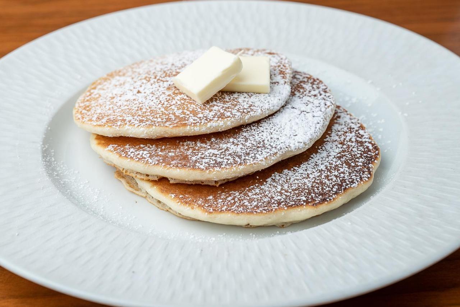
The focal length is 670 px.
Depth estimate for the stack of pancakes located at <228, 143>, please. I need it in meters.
roughly 0.315 m
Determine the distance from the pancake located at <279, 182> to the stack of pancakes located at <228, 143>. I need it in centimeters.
roughly 3.0 cm
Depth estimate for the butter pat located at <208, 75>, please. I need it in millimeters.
roughly 325 mm
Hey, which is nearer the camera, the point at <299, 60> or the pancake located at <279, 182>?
the pancake located at <279, 182>
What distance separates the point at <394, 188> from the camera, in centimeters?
roughly 30.6 cm
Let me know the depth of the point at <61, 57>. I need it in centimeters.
roughly 40.6 cm
